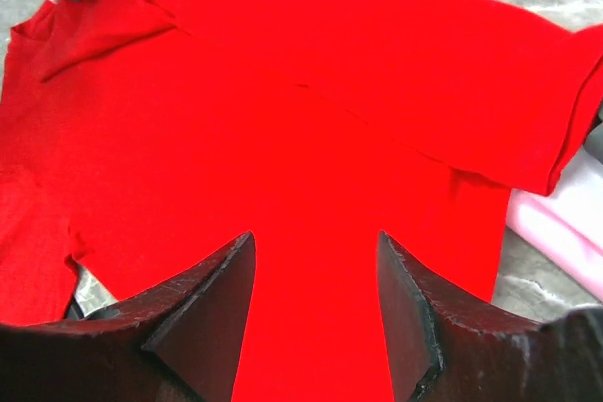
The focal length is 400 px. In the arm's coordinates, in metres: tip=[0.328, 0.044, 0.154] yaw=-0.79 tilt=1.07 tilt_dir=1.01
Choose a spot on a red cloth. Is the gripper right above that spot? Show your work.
Red cloth: at (314, 104)
Where the gripper would land: (396, 249)
Error right in the picture ≈ -0.063 m
Error up in the picture ≈ 0.114 m
Picture right, in the arm's axes = (cos(yaw), sin(yaw)) = (cos(-0.79), sin(-0.79)) = (0.704, -0.710)
Picture up, in the arm's axes = (-sin(yaw), cos(yaw)) = (0.710, 0.704)
Move = error right × picture right + error up × picture up = -0.063 × (0.704, -0.710) + 0.114 × (0.710, 0.704) = (0.037, 0.125) m
Goal = tip + move = (0.328, 0.044) + (0.037, 0.125) = (0.365, 0.169) m
Length of the move = √(0.037² + 0.125²) = 0.130 m
Lined up (within 0.02 m)? 0.130 ≥ 0.02, so no
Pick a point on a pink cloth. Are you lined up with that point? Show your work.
Pink cloth: at (585, 226)
Where the gripper would land: (396, 249)
Error right in the picture ≈ 0.110 m
Error up in the picture ≈ 0.011 m
Picture right, in the arm's axes = (cos(yaw), sin(yaw)) = (cos(-0.79), sin(-0.79)) = (0.704, -0.710)
Picture up, in the arm's axes = (-sin(yaw), cos(yaw)) = (0.710, 0.704)
Move = error right × picture right + error up × picture up = 0.110 × (0.704, -0.710) + 0.011 × (0.710, 0.704) = (0.085, -0.070) m
Goal = tip + move = (0.328, 0.044) + (0.085, -0.070) = (0.413, -0.026) m
Length of the move = √(0.085² + (-0.070)²) = 0.110 m
Lined up (within 0.02 m)? 0.110 ≥ 0.02, so no
